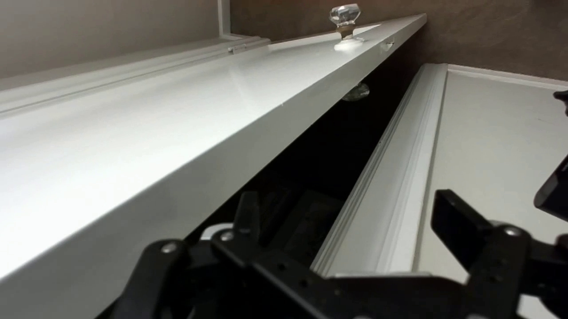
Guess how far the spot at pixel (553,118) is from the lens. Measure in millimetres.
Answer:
That's 880 millimetres.
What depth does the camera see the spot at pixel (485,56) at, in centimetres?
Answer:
It's 133.5 centimetres away.
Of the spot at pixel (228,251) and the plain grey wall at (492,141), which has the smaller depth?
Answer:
The spot at pixel (228,251) is closest.
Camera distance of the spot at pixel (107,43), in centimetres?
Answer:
Around 110.9 centimetres.
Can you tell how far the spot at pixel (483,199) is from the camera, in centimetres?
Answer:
Roughly 50.4 centimetres from the viewpoint.
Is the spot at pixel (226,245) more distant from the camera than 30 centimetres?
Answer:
No.
